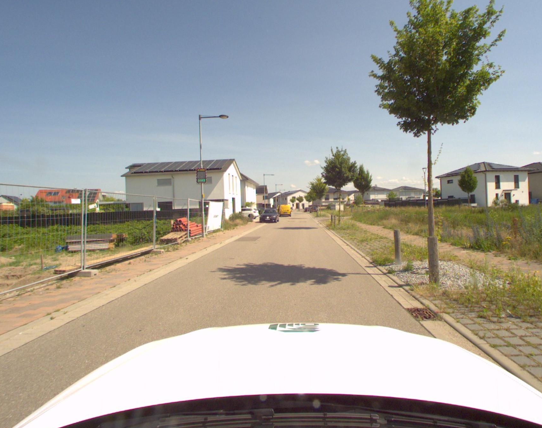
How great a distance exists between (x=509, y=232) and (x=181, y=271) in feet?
30.5

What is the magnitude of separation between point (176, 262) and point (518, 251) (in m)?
9.14

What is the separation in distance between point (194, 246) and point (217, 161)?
25.4 m

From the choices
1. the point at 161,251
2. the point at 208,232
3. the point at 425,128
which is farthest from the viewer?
the point at 208,232

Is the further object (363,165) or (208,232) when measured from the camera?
(363,165)

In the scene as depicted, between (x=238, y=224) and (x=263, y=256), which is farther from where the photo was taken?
(x=238, y=224)

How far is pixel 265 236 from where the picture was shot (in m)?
16.7

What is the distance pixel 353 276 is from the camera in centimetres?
677

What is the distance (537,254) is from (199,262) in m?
8.52

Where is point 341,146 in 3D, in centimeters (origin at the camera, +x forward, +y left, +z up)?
(2173, -511, 480)

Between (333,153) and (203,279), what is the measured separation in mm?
17889

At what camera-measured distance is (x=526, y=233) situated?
24.6 feet

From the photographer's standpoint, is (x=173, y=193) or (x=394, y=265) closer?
(x=394, y=265)

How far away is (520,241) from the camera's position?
767cm

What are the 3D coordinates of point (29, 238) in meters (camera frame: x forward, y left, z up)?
(28.39, 21.00, -2.09)

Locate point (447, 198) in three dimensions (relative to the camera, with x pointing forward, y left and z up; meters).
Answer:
(57.44, -34.06, 2.99)

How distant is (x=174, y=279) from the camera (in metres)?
6.90

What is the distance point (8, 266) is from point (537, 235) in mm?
25547

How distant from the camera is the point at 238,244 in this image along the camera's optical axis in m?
13.4

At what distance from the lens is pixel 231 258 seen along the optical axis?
9417mm

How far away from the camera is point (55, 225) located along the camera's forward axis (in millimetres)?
31274

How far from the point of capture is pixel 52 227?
101ft

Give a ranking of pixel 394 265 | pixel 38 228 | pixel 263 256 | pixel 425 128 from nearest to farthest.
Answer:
pixel 425 128 → pixel 394 265 → pixel 263 256 → pixel 38 228
